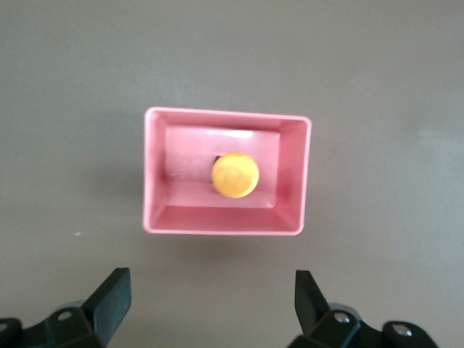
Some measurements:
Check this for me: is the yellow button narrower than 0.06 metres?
Yes.

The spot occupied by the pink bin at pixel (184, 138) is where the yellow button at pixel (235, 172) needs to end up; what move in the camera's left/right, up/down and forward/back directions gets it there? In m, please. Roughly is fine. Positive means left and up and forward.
[+0.06, +0.04, +0.07]

